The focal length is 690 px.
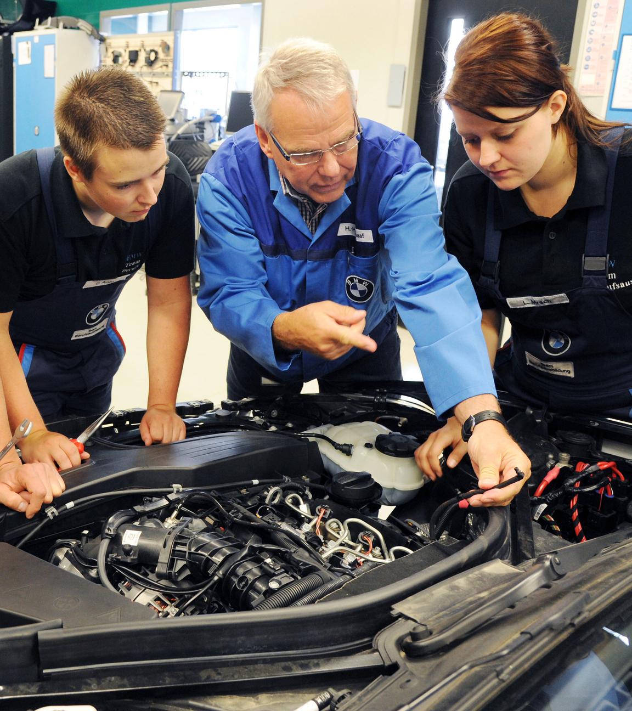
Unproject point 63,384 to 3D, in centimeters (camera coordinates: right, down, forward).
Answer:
(-65, 8, 179)

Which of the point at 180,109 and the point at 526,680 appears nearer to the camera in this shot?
the point at 526,680

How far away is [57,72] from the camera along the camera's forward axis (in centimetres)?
758

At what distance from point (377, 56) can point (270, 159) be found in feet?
12.3

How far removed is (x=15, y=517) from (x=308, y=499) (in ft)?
1.64

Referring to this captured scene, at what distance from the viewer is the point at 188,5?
6.90m

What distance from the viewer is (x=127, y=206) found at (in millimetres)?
1395

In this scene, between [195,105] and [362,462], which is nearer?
[362,462]

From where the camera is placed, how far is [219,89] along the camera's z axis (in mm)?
6766

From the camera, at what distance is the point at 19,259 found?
56.9 inches

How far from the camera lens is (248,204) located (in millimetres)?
1636

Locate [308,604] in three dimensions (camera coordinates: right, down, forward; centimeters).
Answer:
(-1, 33, 91)

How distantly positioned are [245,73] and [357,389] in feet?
19.9

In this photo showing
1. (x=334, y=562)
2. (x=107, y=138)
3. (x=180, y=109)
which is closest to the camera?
(x=334, y=562)

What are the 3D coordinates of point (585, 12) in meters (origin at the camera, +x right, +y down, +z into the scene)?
(1.47, -1.87, 3.77)

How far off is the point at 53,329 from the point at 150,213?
37 centimetres

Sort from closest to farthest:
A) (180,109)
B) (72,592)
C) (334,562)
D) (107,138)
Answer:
1. (72,592)
2. (334,562)
3. (107,138)
4. (180,109)

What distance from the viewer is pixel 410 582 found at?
903 mm

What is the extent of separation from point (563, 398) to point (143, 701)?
113cm

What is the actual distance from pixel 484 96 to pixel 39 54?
7.93 metres

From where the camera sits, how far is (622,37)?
3.64 meters

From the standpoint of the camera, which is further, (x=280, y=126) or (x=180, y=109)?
(x=180, y=109)

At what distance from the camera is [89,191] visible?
1.41 m
